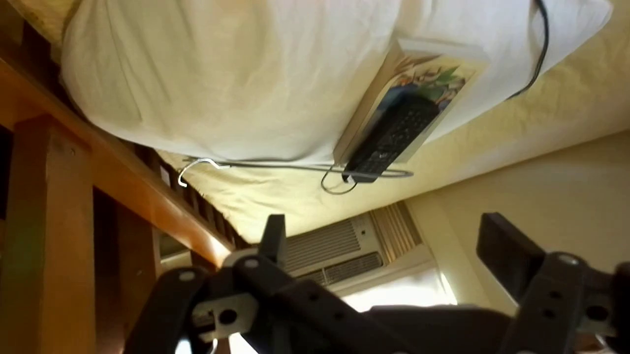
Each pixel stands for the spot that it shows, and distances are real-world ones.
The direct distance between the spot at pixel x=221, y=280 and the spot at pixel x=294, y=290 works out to 0.031 m.
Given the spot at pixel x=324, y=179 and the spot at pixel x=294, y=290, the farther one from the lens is the spot at pixel x=324, y=179.
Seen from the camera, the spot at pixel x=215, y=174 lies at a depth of 0.799 m.
